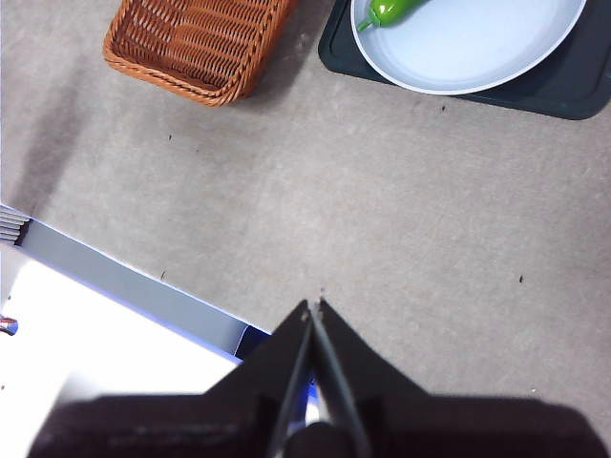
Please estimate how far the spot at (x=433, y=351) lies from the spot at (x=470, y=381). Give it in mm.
Roughly 34 mm in a straight line.
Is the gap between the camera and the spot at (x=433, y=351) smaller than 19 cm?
Nope
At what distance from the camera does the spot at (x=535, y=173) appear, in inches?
Roughly 14.1 in.
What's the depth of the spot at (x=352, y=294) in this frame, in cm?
The spot at (x=352, y=294) sits about 38.9 cm away.
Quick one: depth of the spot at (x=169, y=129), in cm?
About 49.6 cm from the camera.
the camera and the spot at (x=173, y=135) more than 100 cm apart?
Nope
